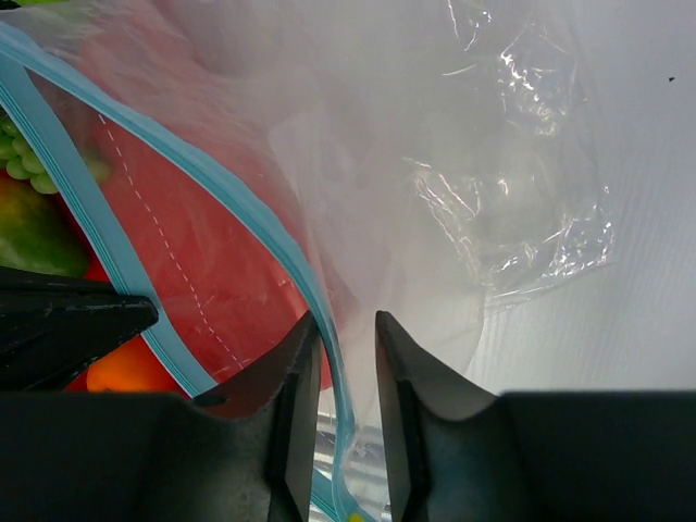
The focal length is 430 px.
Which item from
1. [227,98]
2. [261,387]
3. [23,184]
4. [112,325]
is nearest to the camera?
[261,387]

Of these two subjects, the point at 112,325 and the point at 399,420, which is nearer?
the point at 399,420

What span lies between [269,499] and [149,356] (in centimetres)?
35.0

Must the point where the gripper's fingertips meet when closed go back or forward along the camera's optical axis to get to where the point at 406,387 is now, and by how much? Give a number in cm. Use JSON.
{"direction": "back", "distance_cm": 6.5}

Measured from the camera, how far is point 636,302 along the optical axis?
0.936ft

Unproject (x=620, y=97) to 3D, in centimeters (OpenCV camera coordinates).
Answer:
(16.3, -10.2, 25.6)

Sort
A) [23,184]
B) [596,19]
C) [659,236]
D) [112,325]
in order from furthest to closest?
[23,184]
[659,236]
[596,19]
[112,325]

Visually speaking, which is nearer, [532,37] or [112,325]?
[112,325]

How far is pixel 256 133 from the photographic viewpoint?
0.319m

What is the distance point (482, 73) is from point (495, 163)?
0.191 feet

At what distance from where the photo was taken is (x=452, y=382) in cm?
8.6

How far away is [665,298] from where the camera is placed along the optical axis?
28.0 cm

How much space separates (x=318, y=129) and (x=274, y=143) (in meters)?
0.035

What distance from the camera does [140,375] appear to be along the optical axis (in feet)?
1.186

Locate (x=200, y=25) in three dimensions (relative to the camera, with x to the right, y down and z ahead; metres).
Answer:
(-0.111, -0.176, 0.310)

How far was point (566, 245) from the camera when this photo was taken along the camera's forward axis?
28.7 cm

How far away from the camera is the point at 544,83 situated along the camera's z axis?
265 millimetres

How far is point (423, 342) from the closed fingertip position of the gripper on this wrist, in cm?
19.7

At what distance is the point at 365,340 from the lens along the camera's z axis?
1.131ft

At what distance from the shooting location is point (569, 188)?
0.910 ft

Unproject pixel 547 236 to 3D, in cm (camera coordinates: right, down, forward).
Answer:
(13.3, -2.0, 28.9)

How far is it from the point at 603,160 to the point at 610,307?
0.327 ft

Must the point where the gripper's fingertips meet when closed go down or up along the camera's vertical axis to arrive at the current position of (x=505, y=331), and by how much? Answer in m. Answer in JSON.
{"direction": "down", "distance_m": 0.029}

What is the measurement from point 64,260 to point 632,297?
0.451m

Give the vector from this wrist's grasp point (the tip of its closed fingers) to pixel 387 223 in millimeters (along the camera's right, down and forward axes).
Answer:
(28, -51, 167)

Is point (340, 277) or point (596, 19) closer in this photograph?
point (596, 19)

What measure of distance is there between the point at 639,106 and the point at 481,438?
289 millimetres
